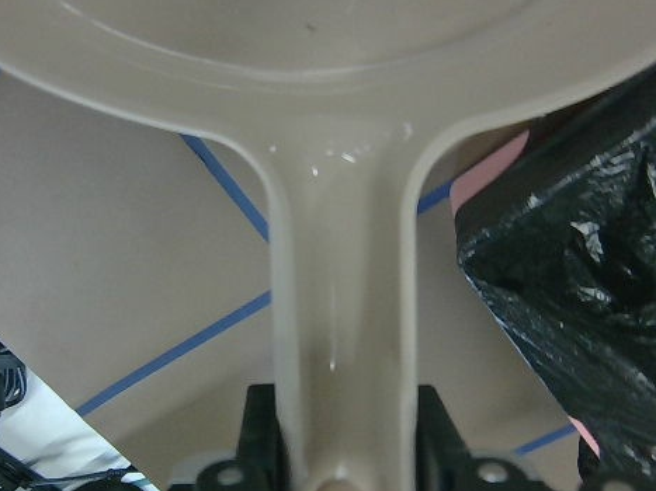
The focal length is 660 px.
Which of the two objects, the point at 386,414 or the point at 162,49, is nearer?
the point at 386,414

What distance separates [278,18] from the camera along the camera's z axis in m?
0.186

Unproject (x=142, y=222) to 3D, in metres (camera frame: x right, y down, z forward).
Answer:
(-0.136, -0.017, 0.477)

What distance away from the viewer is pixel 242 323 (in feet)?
1.708

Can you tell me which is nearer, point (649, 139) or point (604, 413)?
point (649, 139)

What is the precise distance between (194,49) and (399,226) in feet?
0.279

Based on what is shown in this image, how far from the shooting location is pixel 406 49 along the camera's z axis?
0.620 feet

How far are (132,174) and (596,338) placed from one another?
0.323 metres

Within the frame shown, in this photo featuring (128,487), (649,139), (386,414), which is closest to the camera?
(128,487)

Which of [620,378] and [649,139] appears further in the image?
[620,378]

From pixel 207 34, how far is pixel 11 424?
0.578m

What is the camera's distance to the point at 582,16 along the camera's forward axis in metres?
0.172

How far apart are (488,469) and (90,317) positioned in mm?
459

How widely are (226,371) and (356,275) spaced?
424 millimetres

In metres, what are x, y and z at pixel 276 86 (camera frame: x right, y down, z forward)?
(-0.014, -0.043, 0.178)

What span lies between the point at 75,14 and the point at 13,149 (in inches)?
12.37

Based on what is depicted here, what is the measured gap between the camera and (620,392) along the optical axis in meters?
0.417

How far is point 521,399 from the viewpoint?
55.6 centimetres

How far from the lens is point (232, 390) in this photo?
0.556 meters

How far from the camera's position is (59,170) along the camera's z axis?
457mm

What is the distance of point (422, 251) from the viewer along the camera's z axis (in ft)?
1.604

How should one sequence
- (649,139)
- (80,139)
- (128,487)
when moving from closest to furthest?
1. (128,487)
2. (649,139)
3. (80,139)

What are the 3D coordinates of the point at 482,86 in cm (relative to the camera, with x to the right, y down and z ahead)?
(3.7, -3.8, 16.1)
